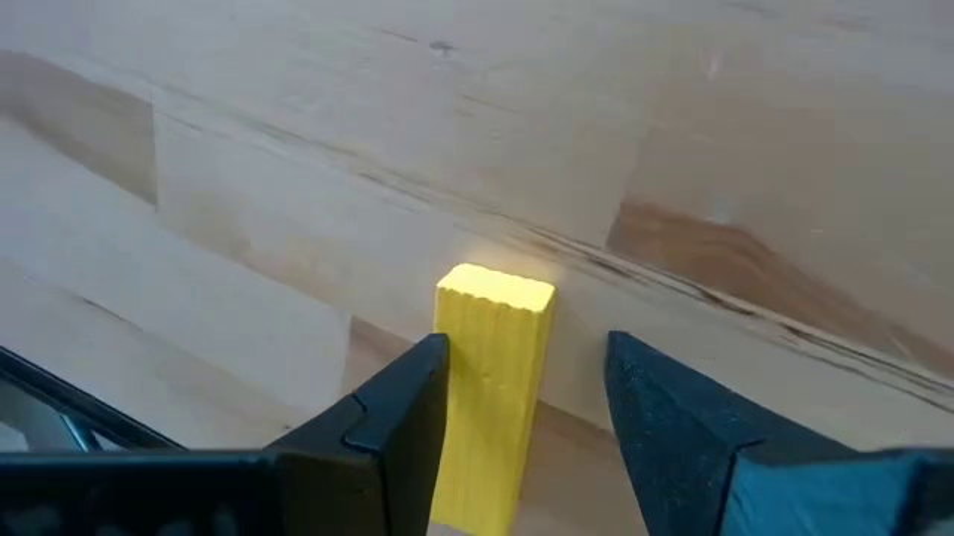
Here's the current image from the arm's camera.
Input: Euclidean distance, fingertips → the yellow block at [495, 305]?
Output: 0.7 in
